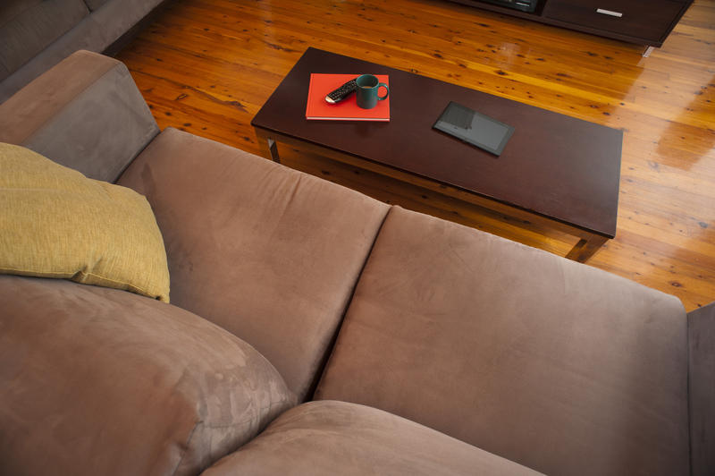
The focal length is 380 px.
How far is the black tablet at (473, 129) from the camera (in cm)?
140.1
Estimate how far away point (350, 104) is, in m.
1.467
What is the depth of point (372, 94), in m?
1.407
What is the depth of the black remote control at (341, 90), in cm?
146.9
